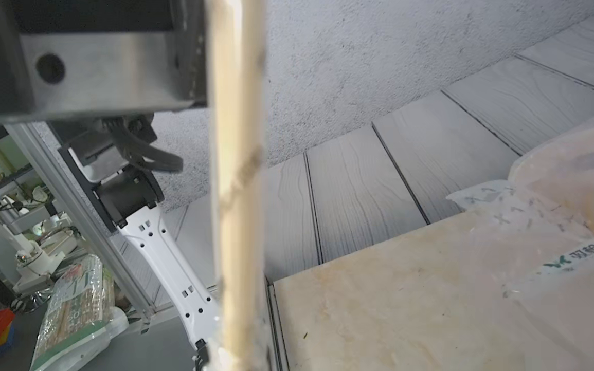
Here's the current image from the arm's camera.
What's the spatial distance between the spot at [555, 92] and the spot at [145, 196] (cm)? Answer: Roughly 72.0 cm.
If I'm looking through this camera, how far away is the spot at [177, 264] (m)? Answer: It's 0.403 m away.
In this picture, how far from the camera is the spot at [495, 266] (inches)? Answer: 12.5 in.
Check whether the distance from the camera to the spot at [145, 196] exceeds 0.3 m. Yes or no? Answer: Yes.
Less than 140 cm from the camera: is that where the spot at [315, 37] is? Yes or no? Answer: Yes.
